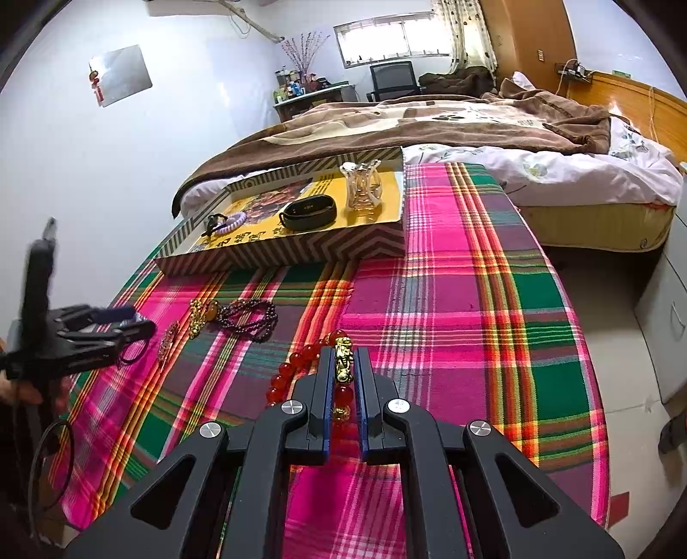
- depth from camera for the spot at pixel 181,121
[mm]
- Somewhere near 1273mm.
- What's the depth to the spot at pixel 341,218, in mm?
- Somewhere near 288mm.
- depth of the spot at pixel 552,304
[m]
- Looks like 0.144m.
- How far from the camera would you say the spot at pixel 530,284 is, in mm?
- 161mm or so.
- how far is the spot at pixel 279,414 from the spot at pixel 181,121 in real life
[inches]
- Around 78.0in, point to point.
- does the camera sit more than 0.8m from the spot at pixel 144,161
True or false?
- True.
